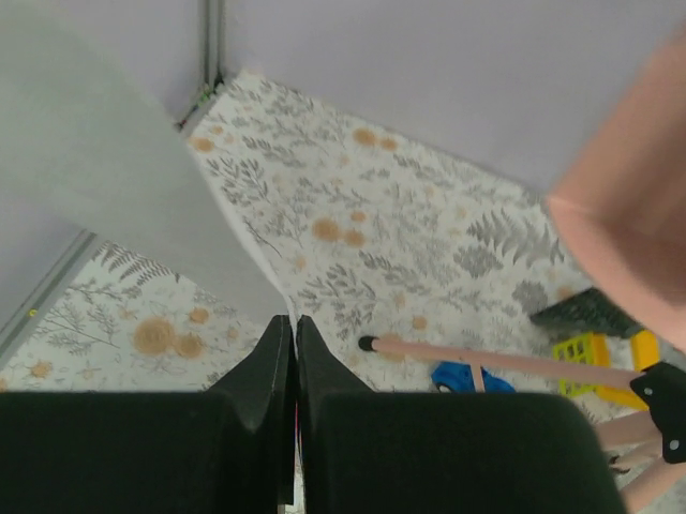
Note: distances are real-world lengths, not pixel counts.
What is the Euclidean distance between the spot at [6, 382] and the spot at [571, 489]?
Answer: 555 mm
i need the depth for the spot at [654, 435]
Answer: Maybe 299 mm.
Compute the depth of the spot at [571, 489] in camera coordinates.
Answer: Estimated at 31 mm.
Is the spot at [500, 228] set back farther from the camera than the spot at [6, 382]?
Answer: yes
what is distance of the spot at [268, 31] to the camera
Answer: That's 700 mm.
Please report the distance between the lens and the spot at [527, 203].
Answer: It's roughly 762 mm from the lens.
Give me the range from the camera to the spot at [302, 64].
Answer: Depth: 728 mm.
